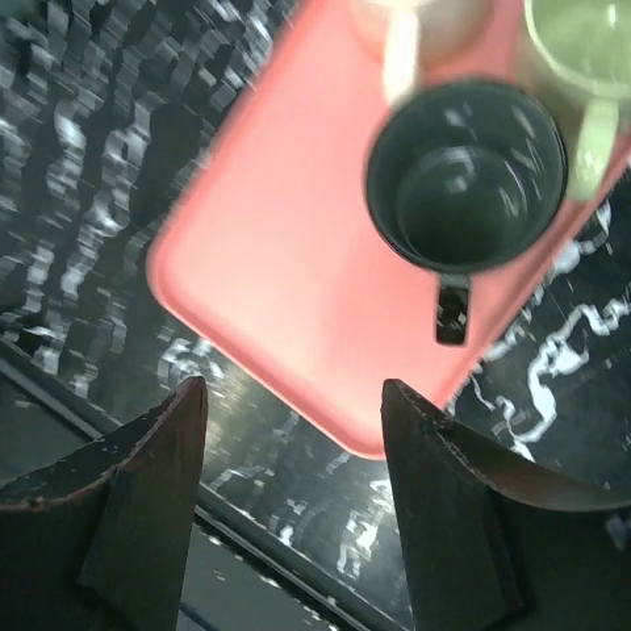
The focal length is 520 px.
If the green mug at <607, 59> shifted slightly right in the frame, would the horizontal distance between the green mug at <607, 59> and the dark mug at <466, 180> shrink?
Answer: no
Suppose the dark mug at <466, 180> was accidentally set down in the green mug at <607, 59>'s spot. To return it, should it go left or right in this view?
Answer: left
